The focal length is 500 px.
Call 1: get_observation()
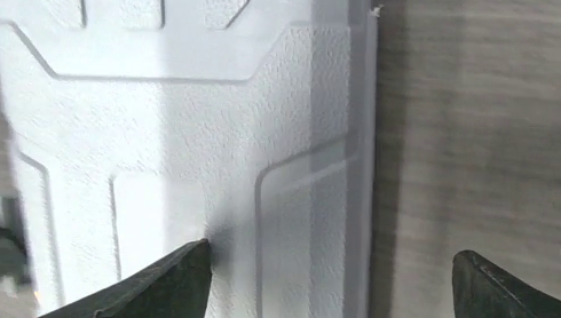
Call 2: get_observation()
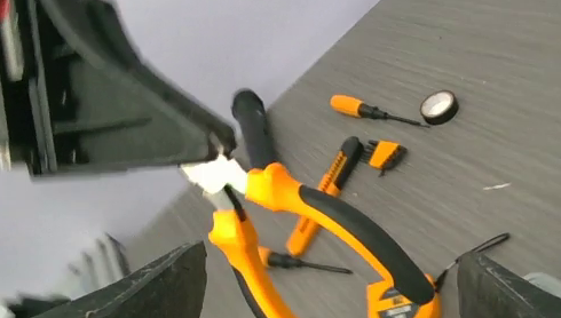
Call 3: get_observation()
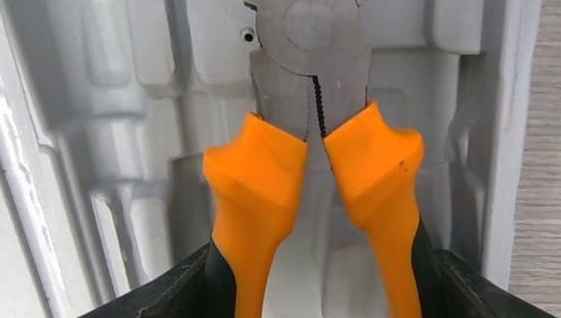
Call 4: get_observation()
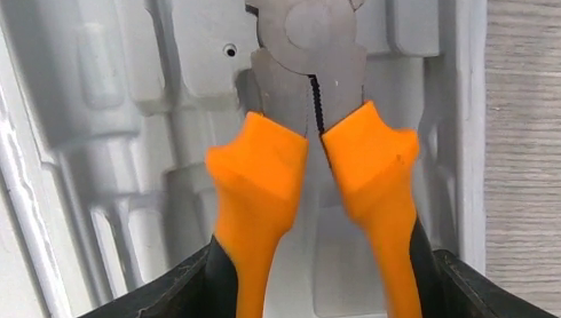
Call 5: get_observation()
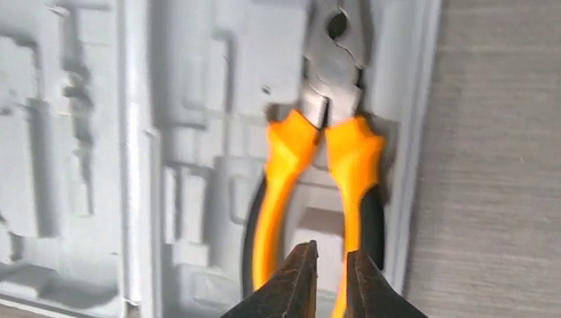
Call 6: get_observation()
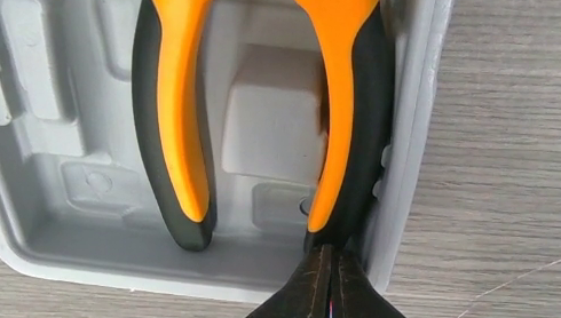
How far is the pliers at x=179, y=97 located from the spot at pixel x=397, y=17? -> The distance from the pliers at x=179, y=97 to the spot at pixel x=397, y=17 is 53 millimeters.
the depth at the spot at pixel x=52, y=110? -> The distance from the camera to the spot at pixel x=52, y=110 is 138 millimeters.
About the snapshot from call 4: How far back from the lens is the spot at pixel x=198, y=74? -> The distance from the camera to the spot at pixel x=198, y=74 is 130 millimeters.
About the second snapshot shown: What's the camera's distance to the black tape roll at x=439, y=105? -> The distance from the camera to the black tape roll at x=439, y=105 comes out to 541 millimeters.
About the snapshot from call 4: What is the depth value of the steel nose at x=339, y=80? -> The depth of the steel nose at x=339, y=80 is 112 millimeters.
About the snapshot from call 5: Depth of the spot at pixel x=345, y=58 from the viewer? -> Measured from the camera, the spot at pixel x=345, y=58 is 192 millimeters away.
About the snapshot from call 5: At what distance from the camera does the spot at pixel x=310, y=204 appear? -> The spot at pixel x=310, y=204 appears at a camera distance of 216 millimeters.
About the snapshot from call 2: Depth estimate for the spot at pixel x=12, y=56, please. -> In camera coordinates, the spot at pixel x=12, y=56 has a depth of 262 millimeters.
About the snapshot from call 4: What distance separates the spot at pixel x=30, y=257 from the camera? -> Measured from the camera, the spot at pixel x=30, y=257 is 154 millimeters away.
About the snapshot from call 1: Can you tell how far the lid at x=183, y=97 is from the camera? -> The distance between the lens and the lid at x=183, y=97 is 148 millimeters.
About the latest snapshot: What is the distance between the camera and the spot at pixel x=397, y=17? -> Seen from the camera, the spot at pixel x=397, y=17 lies at a depth of 115 millimeters.
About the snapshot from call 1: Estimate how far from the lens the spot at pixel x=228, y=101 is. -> The camera is separated from the spot at pixel x=228, y=101 by 143 millimeters.
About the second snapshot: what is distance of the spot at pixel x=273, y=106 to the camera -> The distance from the camera to the spot at pixel x=273, y=106 is 798 millimeters.
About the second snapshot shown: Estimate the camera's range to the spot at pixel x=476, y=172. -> Along the camera's viewing axis, the spot at pixel x=476, y=172 is 463 millimeters out.
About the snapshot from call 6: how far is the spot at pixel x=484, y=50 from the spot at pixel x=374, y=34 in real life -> The Euclidean distance from the spot at pixel x=374, y=34 to the spot at pixel x=484, y=50 measures 41 millimeters.
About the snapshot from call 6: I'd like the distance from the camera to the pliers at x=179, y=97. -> The camera sees the pliers at x=179, y=97 at a depth of 115 millimeters.
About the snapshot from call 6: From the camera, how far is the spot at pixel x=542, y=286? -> Measured from the camera, the spot at pixel x=542, y=286 is 164 millimeters away.
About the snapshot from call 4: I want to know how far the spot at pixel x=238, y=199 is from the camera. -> The z-distance from the camera to the spot at pixel x=238, y=199 is 109 millimeters.
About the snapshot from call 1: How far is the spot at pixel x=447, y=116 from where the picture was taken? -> The distance between the lens and the spot at pixel x=447, y=116 is 160 millimeters.
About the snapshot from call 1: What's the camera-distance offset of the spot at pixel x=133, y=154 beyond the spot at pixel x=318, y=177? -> How much farther the spot at pixel x=133, y=154 is than the spot at pixel x=318, y=177 from the camera: 22 millimeters.
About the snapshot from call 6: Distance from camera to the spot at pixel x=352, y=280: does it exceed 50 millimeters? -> yep
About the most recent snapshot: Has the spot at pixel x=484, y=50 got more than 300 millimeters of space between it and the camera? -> nope
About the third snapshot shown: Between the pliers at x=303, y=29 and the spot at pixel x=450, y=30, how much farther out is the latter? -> The depth of the spot at pixel x=450, y=30 exceeds that of the pliers at x=303, y=29 by 23 millimeters.
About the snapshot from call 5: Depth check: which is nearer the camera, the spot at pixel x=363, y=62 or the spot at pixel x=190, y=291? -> Weighing the spot at pixel x=363, y=62 against the spot at pixel x=190, y=291 for camera distance, the nearer is the spot at pixel x=363, y=62.
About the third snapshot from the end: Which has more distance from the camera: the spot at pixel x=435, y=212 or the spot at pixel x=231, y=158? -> Measured from the camera, the farther of the spot at pixel x=231, y=158 and the spot at pixel x=435, y=212 is the spot at pixel x=435, y=212.
